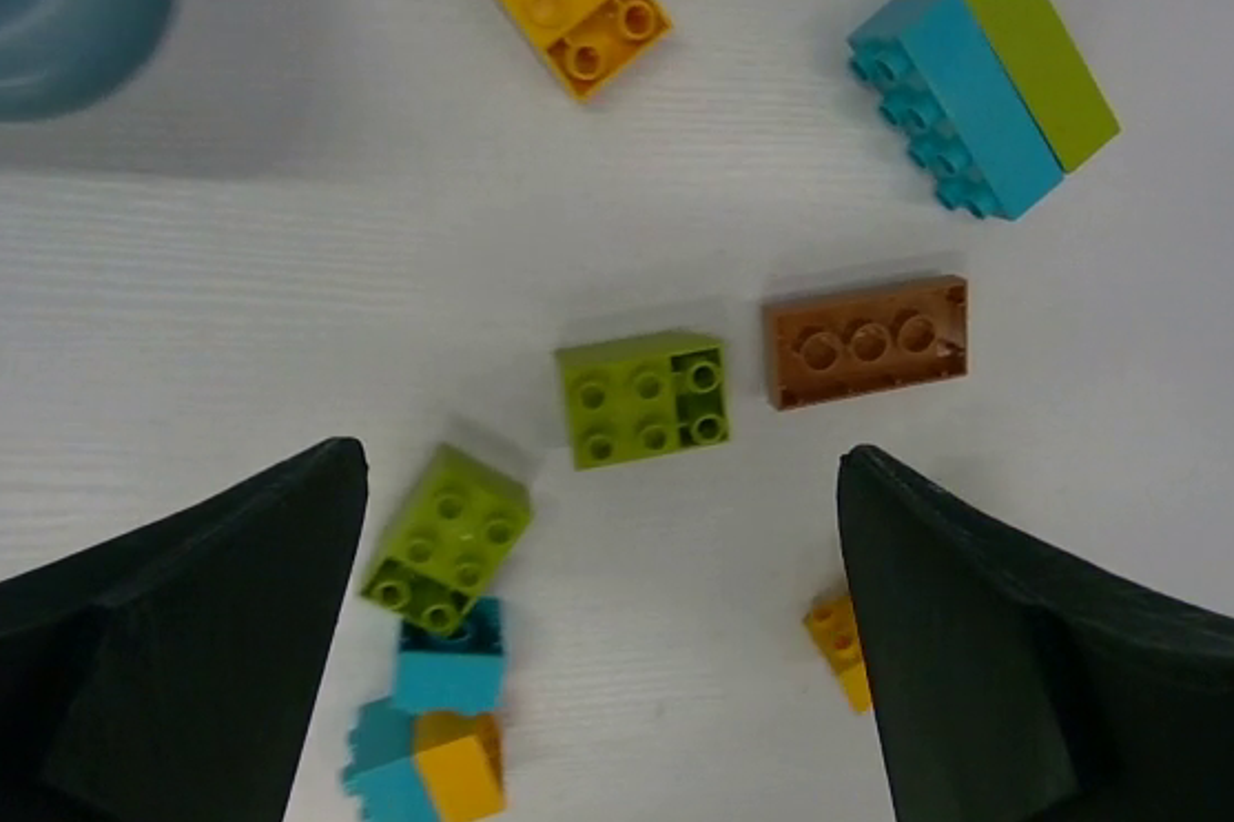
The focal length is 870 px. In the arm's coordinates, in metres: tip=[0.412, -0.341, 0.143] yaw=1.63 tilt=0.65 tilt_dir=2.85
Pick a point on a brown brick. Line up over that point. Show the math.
Brown brick: at (845, 346)
Going straight down, the gripper lands at: (514, 318)
Gap right in the picture ≈ 0.099 m
Gap up in the picture ≈ -0.012 m
Picture right, in the arm's axes = (cos(yaw), sin(yaw)) = (cos(1.63), sin(1.63)) = (-0.059, 0.998)
Picture up, in the arm's axes = (-sin(yaw), cos(yaw)) = (-0.998, -0.059)
Move = gap right × picture right + gap up × picture up = 0.099 × (-0.059, 0.998) + (-0.012) × (-0.998, -0.059) = (0.006, 0.100) m
Goal = tip + move = (0.412, -0.341) + (0.006, 0.100) = (0.418, -0.241) m
Length of the move = √(0.006² + 0.100²) = 0.100 m
Lined up to begin with (within 0.02 m)? 0.100 ≥ 0.02, so no
